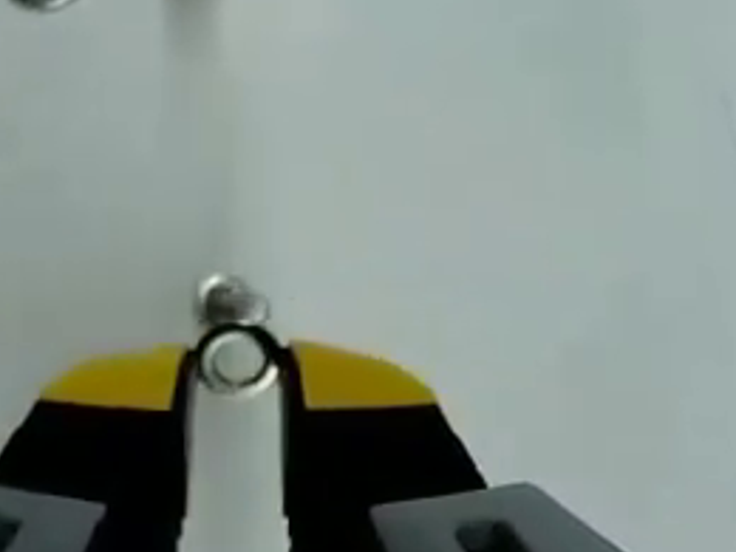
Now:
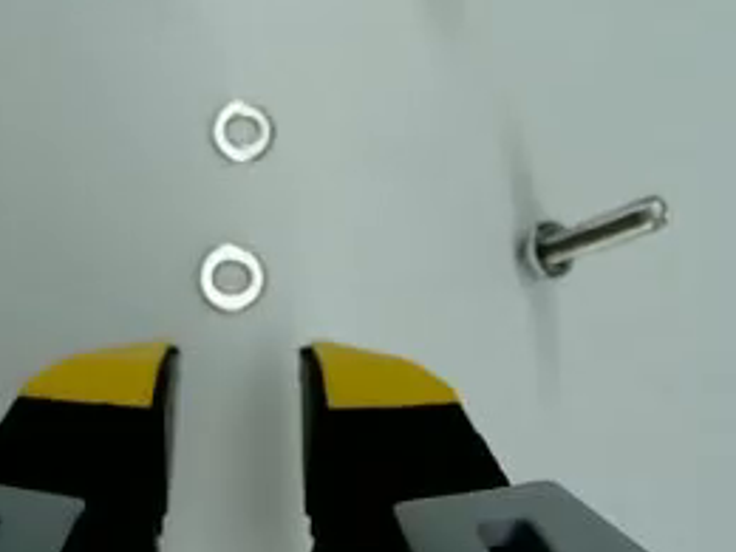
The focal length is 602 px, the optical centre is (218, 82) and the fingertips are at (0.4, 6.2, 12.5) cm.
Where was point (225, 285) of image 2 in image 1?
out of view
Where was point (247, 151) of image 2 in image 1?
out of view
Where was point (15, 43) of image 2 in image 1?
out of view
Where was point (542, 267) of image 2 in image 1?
[211, 324]
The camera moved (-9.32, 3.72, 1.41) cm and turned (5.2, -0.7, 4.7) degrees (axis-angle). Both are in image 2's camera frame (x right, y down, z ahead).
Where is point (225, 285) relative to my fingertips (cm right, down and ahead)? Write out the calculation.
In image 1: out of view, so can't triangulate
Depth by eye: about 16.4 cm
Right of the camera: about 0.2 cm
Down from the camera: about 5.7 cm
Offset = (right, down, depth) - fingertips = (0.2, 5.7, 16.4) - (0.4, 6.2, 12.5) = (-0.2, -0.5, 3.9) cm
If I closed now, would that point be between the fingertips? no
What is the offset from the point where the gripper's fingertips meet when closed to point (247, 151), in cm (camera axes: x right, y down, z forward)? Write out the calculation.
In image 1: out of view, so can't triangulate
Depth by eye: about 18.2 cm
Right of the camera = (x - centre x) * depth / focal length = (247 - 218) * 18.2 / 602 = 0.9 cm
Down from the camera = (y - centre y) * depth / focal length = (151 - 82) * 18.2 / 602 = 2.1 cm
Offset = (right, down, depth) - fingertips = (0.9, 2.1, 18.2) - (0.4, 6.2, 12.5) = (0.5, -4.1, 5.7) cm
If I closed now, would that point be between the fingertips? no
